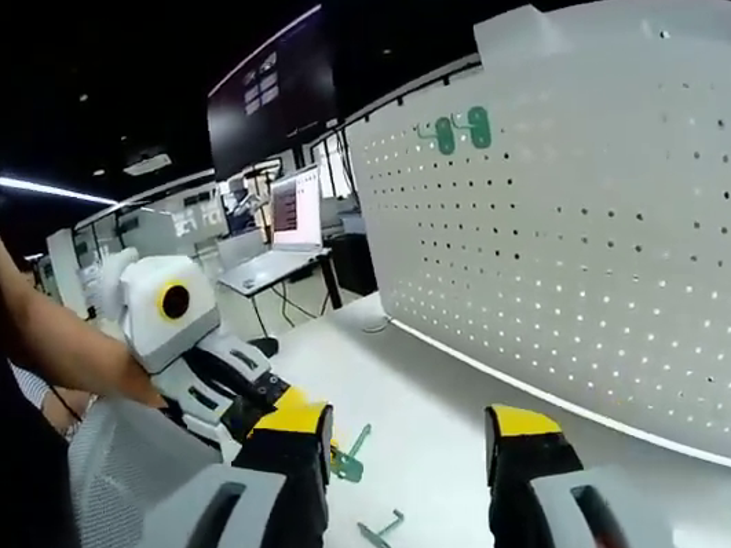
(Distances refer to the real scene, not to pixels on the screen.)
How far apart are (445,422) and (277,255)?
75.9 cm

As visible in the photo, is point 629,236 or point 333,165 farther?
point 333,165

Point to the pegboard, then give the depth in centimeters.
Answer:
[592, 223], 18.5 centimeters

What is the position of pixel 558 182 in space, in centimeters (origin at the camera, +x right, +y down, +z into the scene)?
(16.3, -8.0, 20.1)

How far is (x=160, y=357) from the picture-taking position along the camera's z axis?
15.3 cm

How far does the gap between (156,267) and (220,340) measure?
0.073 metres

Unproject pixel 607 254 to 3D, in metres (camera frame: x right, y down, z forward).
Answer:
(0.199, -0.016, 0.179)

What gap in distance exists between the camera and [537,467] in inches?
2.24

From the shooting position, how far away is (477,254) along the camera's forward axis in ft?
1.052

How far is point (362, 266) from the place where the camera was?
104.82 inches

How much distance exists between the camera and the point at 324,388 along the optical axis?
16.69 inches

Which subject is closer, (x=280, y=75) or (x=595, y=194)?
(x=595, y=194)

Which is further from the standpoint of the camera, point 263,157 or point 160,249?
point 160,249

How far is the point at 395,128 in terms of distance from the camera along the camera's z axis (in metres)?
0.366

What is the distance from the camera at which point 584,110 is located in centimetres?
15.3

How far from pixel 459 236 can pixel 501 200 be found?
82 millimetres

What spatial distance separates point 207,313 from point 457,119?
300 millimetres

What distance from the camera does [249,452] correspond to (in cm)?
7.3
